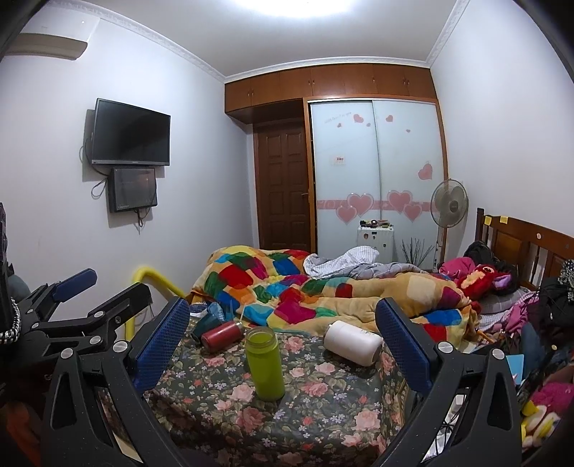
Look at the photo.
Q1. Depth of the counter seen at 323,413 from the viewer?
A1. Its depth is about 0.34 m.

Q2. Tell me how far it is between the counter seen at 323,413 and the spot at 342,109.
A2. My estimate is 2.57 m.

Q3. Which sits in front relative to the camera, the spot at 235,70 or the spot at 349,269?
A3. The spot at 349,269 is nearer.

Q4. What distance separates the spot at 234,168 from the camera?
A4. It's 2.80 m away.

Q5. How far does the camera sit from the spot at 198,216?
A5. About 2.13 m.

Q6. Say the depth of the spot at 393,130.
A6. Maybe 1.96 m.

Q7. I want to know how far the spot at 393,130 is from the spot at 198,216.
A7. My estimate is 2.25 m.

